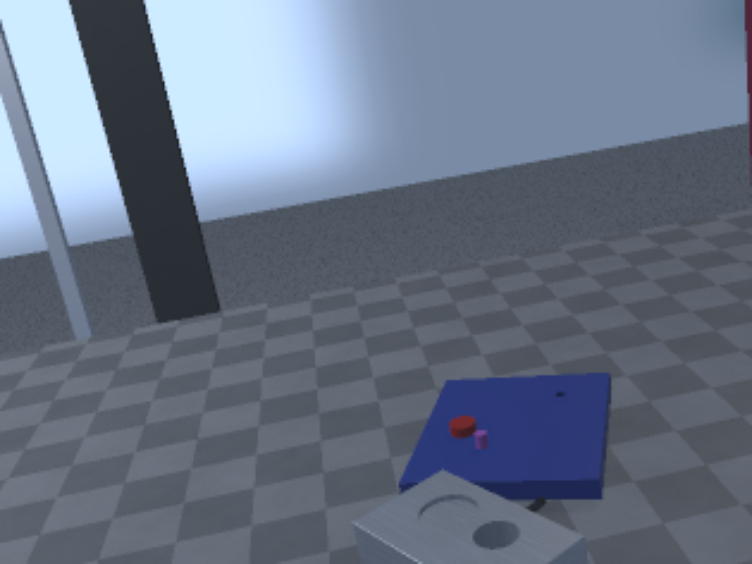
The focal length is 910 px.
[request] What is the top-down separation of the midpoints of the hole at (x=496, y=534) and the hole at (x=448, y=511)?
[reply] 0.040 m
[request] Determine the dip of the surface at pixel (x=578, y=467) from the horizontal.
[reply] 1 degree
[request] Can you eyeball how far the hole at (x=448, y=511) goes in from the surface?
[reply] 0.004 m
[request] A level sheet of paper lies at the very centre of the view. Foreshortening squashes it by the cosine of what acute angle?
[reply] 72 degrees
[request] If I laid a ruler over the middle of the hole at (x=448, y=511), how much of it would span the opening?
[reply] 0.036 m
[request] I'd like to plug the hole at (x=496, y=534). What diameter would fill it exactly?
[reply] 0.027 m
